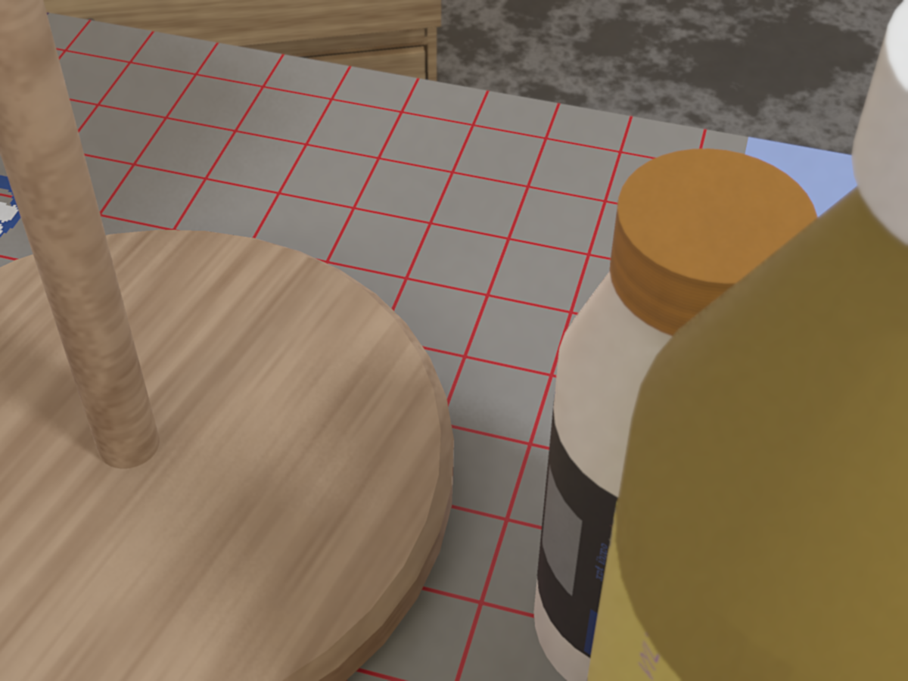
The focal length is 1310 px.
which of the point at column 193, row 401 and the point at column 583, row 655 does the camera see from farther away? point at column 193, row 401
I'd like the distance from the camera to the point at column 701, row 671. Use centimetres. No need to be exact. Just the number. 15
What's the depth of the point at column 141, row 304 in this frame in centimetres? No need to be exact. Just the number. 33
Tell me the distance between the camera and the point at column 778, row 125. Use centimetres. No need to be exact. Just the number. 173
